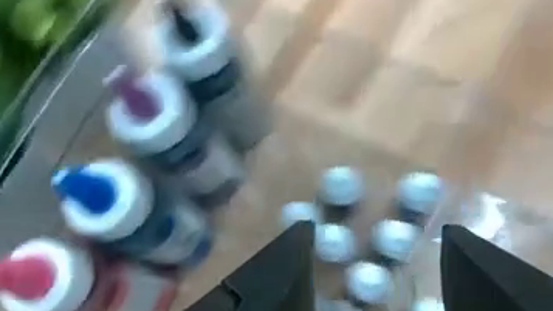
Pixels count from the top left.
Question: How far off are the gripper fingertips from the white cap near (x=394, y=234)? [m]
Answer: 0.117 m

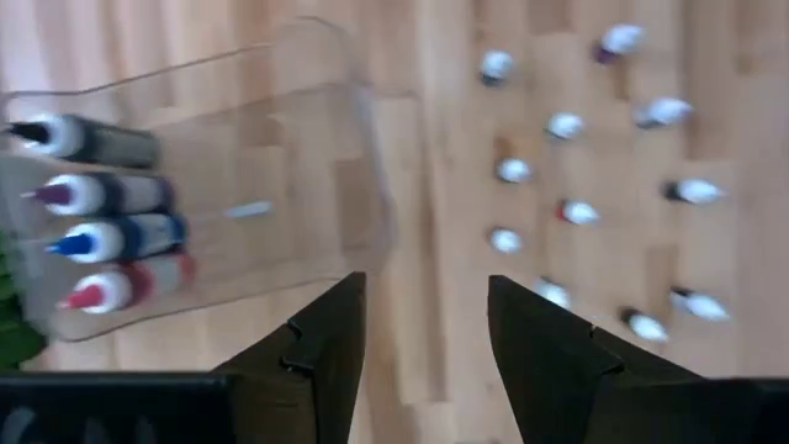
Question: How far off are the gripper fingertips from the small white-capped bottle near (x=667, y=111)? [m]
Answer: 0.301 m

